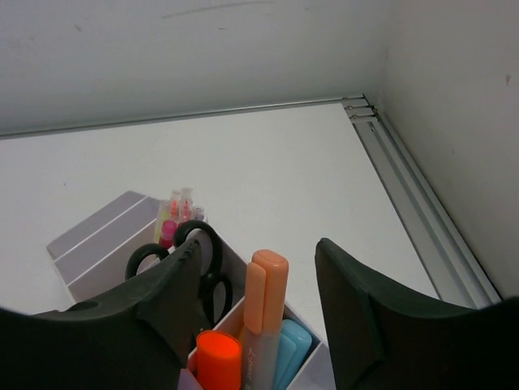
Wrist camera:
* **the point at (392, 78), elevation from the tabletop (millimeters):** 27
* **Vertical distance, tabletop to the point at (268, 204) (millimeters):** 0
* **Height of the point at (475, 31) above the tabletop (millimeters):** 154
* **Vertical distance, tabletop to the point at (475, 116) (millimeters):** 83
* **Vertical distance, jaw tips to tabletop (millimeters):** 173
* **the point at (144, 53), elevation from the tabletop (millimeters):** 85
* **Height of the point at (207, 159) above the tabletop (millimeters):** 0
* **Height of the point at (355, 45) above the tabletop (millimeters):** 67
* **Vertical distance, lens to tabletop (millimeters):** 298
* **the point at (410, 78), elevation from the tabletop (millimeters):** 53
